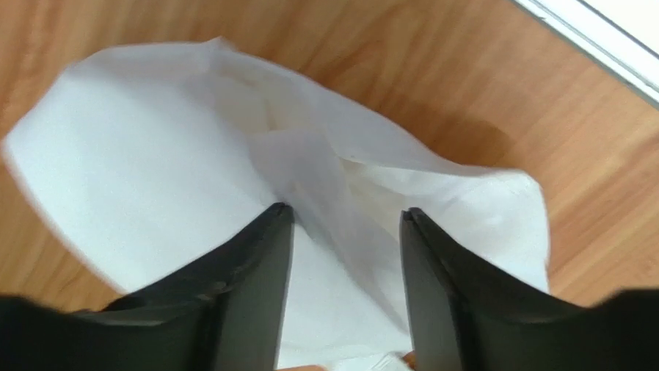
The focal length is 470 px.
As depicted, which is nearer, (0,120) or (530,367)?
(530,367)

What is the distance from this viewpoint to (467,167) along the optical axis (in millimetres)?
187

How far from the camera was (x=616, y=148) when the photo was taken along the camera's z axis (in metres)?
0.18

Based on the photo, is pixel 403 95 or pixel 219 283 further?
pixel 403 95

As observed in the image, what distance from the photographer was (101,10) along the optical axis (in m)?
0.20

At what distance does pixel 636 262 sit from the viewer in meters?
0.20

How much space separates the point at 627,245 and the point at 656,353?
0.651 feet

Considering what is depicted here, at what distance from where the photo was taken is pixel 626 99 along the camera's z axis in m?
0.17

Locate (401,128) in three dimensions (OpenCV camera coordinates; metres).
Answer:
(0.028, -0.022, 0.184)

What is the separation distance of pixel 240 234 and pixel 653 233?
175mm

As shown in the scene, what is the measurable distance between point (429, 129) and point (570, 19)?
0.07 metres

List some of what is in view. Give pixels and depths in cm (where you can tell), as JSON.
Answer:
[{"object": "bra", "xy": [156, 148]}, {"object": "metal frame rail", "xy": [653, 65], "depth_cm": 16.6}]

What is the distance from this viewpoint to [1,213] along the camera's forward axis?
273 millimetres

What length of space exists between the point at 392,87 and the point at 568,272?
0.379 ft

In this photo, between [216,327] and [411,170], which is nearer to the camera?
[216,327]

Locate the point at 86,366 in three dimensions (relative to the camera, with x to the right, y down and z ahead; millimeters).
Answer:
(-21, 16, 42)

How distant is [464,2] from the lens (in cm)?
17.1

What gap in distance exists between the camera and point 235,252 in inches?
4.11
